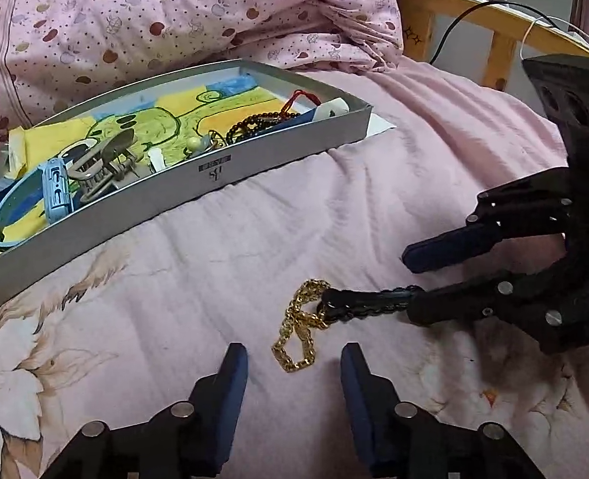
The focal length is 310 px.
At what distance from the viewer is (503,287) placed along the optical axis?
108 millimetres

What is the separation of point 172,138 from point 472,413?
0.307m

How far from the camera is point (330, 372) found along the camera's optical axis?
11.7 cm

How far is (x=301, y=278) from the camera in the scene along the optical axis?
0.153 meters

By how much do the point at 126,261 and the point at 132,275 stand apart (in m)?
0.013

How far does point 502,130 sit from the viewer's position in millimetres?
318

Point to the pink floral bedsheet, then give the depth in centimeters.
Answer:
(140, 317), 12.7 centimeters

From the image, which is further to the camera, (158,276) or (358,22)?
(358,22)

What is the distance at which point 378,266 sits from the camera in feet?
0.528

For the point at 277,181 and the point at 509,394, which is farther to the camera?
the point at 277,181

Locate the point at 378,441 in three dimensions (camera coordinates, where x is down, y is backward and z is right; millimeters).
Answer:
(50, -63, 22)

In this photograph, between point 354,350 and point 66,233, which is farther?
point 66,233

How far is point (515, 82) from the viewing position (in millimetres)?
419

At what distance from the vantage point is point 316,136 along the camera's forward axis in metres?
0.235

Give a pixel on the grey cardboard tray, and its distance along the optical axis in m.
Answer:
(170, 198), 0.183 m

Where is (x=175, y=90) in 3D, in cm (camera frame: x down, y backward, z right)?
(-20.1, -34.9, -15.5)

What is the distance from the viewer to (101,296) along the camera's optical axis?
5.29 inches

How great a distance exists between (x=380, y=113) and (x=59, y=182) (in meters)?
0.327

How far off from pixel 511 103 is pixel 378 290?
1.632 feet
